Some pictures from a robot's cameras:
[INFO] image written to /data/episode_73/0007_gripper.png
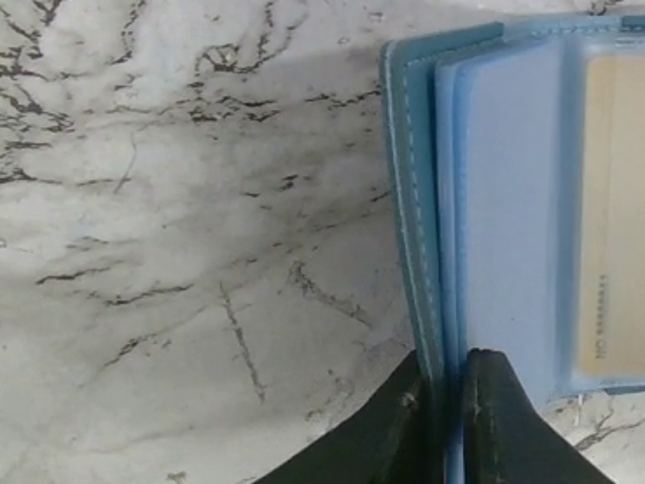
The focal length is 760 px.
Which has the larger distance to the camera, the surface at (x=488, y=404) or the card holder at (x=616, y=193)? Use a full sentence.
When the surface at (x=488, y=404) and the card holder at (x=616, y=193) are compared by camera distance, the farther is the card holder at (x=616, y=193).
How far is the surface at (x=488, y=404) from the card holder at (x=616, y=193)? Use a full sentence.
A string stretched from the surface at (x=488, y=404) to the card holder at (x=616, y=193) would measure 9 centimeters.
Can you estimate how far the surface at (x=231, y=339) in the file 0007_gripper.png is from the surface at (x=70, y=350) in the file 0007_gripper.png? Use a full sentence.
The vector from the surface at (x=70, y=350) in the file 0007_gripper.png to the surface at (x=231, y=339) in the file 0007_gripper.png has a length of 3 centimeters.
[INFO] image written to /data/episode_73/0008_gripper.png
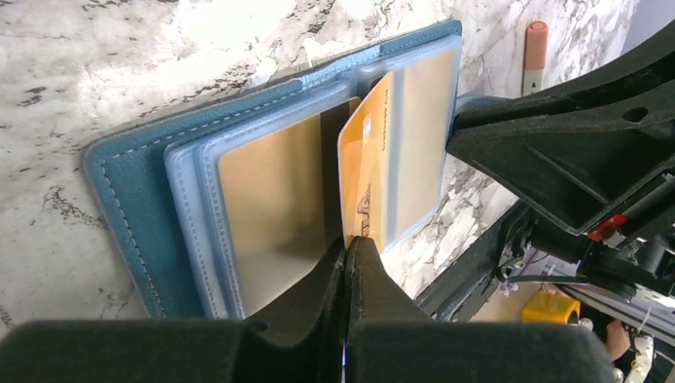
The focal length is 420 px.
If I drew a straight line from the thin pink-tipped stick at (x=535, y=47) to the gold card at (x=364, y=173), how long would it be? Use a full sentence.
The Euclidean distance from the thin pink-tipped stick at (x=535, y=47) to the gold card at (x=364, y=173) measures 18 centimeters.
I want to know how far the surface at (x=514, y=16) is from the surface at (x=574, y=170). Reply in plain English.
Straight-line distance, the surface at (x=514, y=16) to the surface at (x=574, y=170): 10 centimeters.
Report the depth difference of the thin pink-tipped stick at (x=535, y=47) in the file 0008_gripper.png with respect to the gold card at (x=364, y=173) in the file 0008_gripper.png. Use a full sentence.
The distance from the camera to the thin pink-tipped stick at (x=535, y=47) in the file 0008_gripper.png exceeds that to the gold card at (x=364, y=173) in the file 0008_gripper.png by 11 centimeters.
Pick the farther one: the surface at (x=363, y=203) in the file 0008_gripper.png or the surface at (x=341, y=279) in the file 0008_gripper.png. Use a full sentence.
Of the surface at (x=363, y=203) in the file 0008_gripper.png and the surface at (x=341, y=279) in the file 0008_gripper.png, the one sitting further away is the surface at (x=363, y=203) in the file 0008_gripper.png.
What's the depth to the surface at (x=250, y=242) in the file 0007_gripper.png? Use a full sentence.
The surface at (x=250, y=242) in the file 0007_gripper.png sits 18 centimeters from the camera.
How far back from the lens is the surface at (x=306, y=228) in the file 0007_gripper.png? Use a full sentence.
Relative to the camera, the surface at (x=306, y=228) in the file 0007_gripper.png sits at a depth of 18 centimeters.
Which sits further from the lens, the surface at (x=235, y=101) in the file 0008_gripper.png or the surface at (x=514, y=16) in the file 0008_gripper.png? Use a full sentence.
Of the pair the surface at (x=514, y=16) in the file 0008_gripper.png and the surface at (x=235, y=101) in the file 0008_gripper.png, the one farther out is the surface at (x=514, y=16) in the file 0008_gripper.png.
